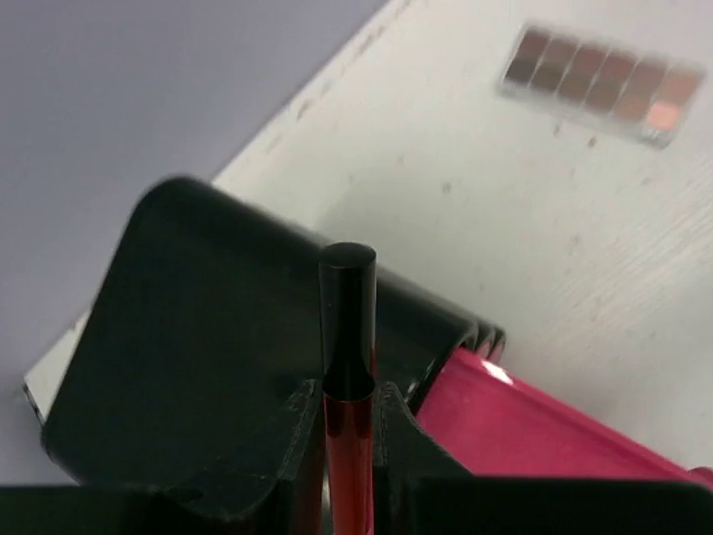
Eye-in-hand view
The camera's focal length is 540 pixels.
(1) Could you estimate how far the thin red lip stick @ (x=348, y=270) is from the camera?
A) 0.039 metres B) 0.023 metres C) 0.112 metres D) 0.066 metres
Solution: C) 0.112 metres
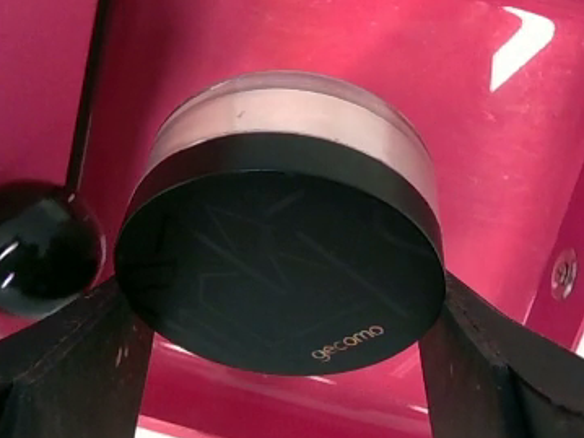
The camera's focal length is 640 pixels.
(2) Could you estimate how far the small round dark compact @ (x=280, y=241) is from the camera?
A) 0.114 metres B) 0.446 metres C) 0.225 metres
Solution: A) 0.114 metres
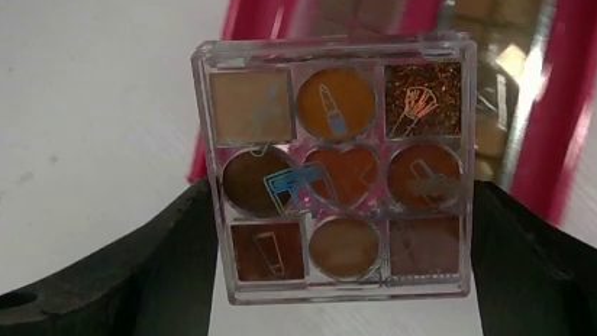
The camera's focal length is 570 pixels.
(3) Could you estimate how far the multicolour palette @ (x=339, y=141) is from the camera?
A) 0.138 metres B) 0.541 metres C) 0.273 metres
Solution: A) 0.138 metres
